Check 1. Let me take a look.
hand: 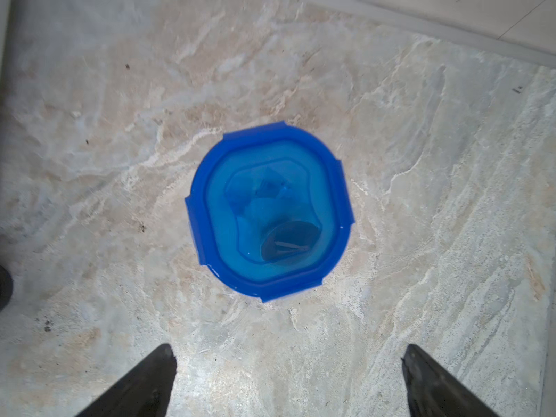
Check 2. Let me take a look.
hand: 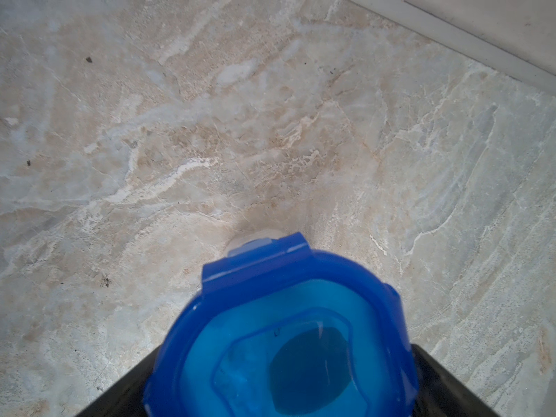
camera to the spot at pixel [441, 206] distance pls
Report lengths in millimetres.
239

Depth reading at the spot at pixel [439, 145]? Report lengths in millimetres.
236

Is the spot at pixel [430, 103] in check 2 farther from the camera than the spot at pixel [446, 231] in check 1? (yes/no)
no

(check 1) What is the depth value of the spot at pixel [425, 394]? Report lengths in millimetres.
70

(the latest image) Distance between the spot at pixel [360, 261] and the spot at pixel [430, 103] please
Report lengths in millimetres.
162

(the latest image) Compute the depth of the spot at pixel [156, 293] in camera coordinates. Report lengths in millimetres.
202

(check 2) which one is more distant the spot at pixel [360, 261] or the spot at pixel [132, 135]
spot at pixel [360, 261]

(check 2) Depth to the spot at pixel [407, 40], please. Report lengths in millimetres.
228

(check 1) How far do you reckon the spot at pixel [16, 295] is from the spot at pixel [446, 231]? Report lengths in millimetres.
485

